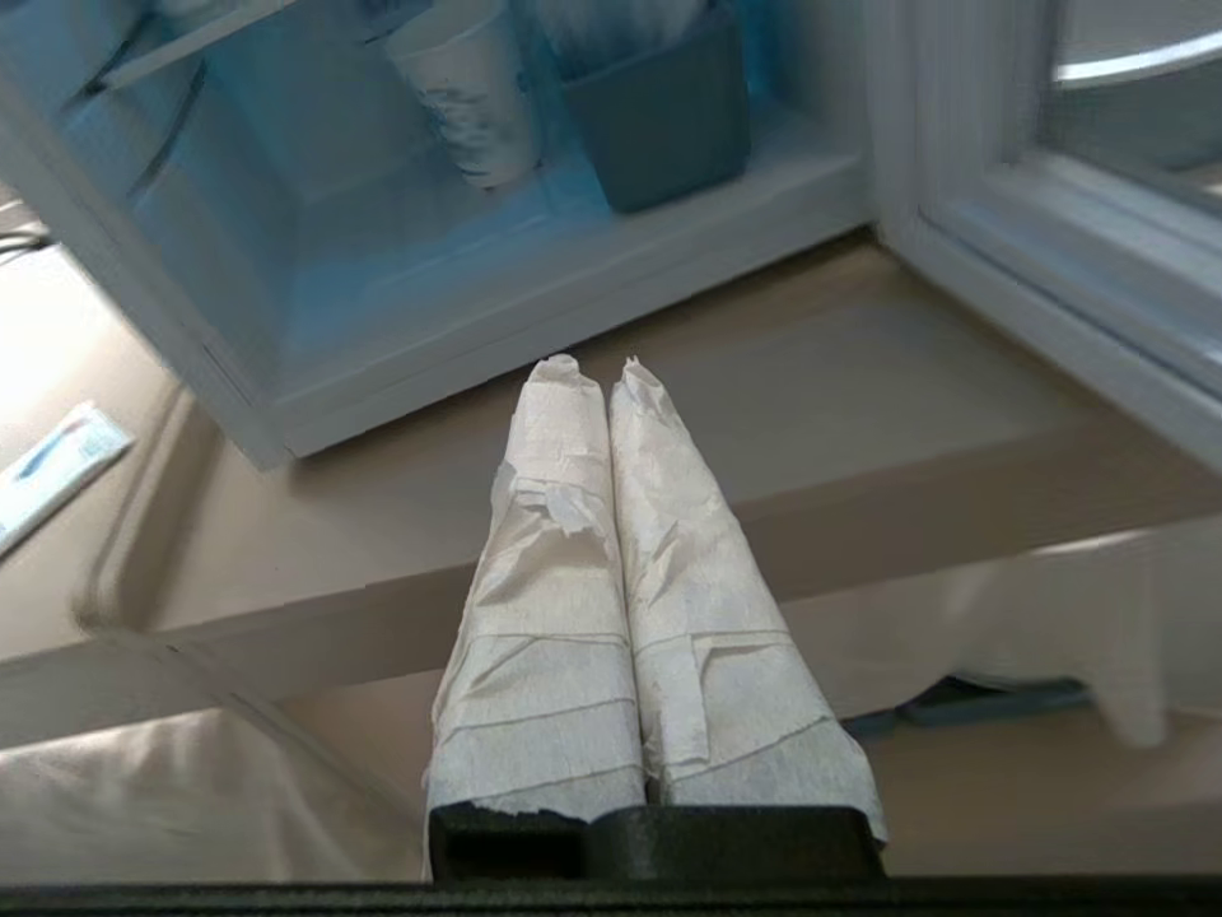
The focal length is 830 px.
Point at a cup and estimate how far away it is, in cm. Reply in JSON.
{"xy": [452, 49], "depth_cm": 42.2}
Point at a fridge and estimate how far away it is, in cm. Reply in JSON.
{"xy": [339, 284], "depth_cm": 47.2}
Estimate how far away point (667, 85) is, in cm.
36.1
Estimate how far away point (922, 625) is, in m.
0.605
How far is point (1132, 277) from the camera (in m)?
0.271
